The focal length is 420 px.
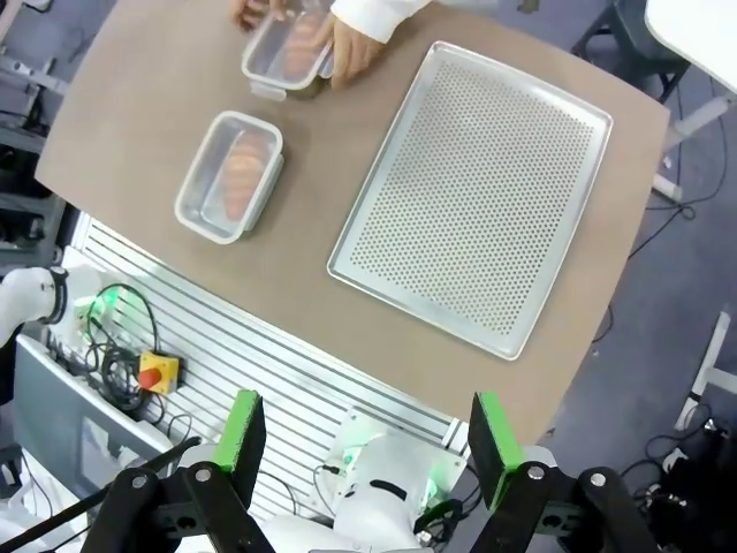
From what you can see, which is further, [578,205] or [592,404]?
[592,404]

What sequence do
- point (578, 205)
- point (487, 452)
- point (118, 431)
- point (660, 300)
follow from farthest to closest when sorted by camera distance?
point (660, 300) > point (118, 431) > point (578, 205) > point (487, 452)

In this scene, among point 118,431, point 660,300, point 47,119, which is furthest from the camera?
point 47,119

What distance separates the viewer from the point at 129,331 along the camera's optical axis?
848 millimetres

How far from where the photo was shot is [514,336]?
570 millimetres

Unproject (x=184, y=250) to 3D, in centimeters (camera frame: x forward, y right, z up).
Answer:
(66.6, -31.6, 5.9)

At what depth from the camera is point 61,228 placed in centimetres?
173.2

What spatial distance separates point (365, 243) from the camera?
60.9 centimetres

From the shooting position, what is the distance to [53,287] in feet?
2.346

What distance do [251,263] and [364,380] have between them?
29.7cm

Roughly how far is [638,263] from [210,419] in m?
1.511

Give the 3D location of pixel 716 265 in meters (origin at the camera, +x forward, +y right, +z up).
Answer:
(1.278, 1.418, 0.079)

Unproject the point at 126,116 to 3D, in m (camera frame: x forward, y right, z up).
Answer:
(0.694, -0.491, 0.339)

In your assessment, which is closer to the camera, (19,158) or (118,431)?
(118,431)

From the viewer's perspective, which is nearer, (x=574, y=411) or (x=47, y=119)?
(x=574, y=411)

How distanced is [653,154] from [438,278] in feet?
1.330

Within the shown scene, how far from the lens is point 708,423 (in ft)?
4.149

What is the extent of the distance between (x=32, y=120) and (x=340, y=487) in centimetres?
243.8

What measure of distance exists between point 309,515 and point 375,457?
26.4 centimetres

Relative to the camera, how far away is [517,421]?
0.573 meters

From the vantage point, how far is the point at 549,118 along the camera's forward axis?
55.7cm

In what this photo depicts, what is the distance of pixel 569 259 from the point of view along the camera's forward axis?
55.7cm

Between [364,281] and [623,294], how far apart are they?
4.025 feet
